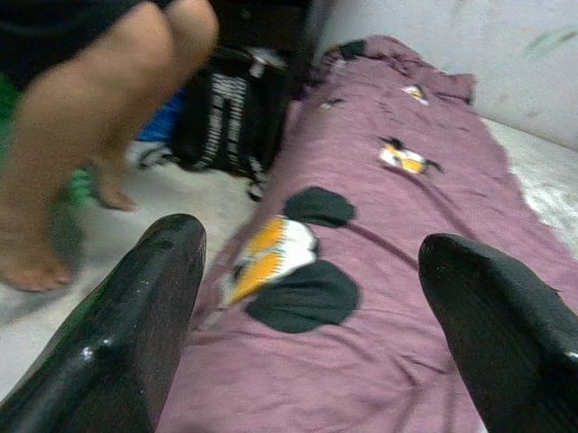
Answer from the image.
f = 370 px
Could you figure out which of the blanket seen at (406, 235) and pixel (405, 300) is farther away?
the blanket seen at (406, 235)
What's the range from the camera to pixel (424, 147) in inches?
29.2 inches
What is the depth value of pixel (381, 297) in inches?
13.2 inches
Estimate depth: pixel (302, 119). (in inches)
39.7 inches
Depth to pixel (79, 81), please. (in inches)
19.0 inches
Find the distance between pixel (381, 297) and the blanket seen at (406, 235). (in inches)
5.2 inches
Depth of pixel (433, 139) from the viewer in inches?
31.4 inches
